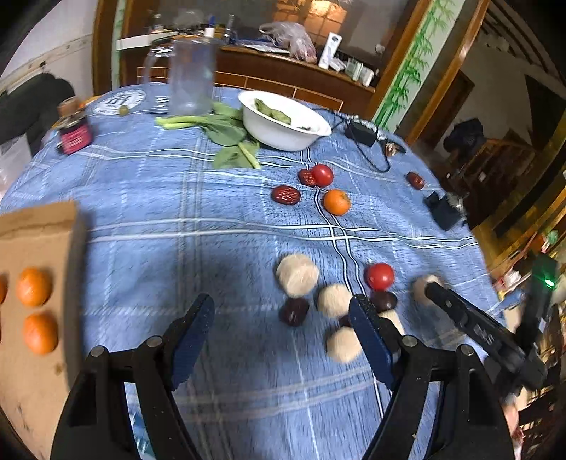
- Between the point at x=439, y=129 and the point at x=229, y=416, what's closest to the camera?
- the point at x=229, y=416
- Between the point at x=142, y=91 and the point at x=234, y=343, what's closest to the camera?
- the point at x=234, y=343
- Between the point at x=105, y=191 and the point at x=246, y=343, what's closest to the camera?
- the point at x=246, y=343
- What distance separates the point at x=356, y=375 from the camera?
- 6.0 inches
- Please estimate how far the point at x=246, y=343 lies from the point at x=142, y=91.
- 21.1 inches
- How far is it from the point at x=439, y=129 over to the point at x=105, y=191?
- 196.1 inches
